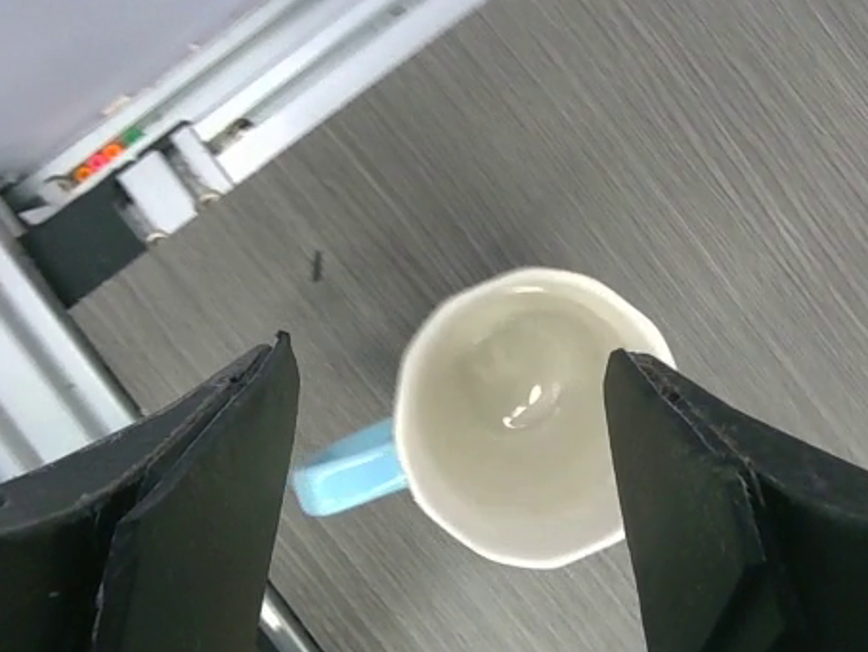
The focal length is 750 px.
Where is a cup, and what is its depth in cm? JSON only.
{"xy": [494, 438], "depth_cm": 31.0}
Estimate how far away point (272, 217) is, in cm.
32.0
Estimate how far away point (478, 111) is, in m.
0.324
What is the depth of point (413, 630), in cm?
31.6
